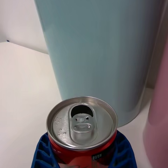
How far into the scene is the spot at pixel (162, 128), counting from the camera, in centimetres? About 13.2 cm.
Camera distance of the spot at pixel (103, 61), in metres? About 0.143 m.
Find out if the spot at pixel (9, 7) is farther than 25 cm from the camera Yes.
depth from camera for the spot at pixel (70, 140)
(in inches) About 3.7 in.
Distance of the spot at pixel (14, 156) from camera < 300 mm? Yes.
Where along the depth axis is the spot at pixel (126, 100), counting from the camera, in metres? About 0.184 m.
